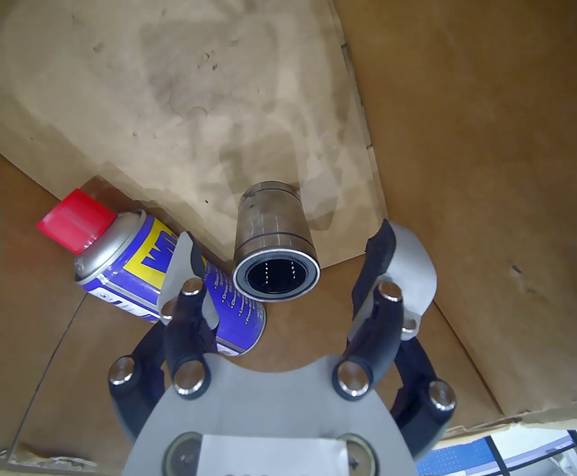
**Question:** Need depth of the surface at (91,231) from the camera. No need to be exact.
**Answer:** 13 cm

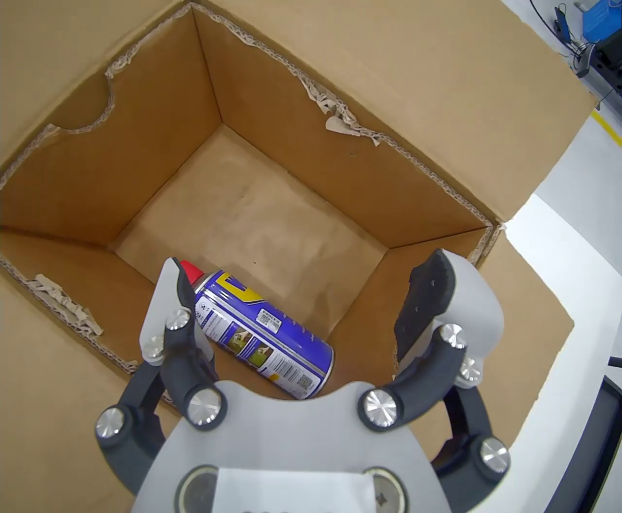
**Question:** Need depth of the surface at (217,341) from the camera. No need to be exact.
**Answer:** 23 cm

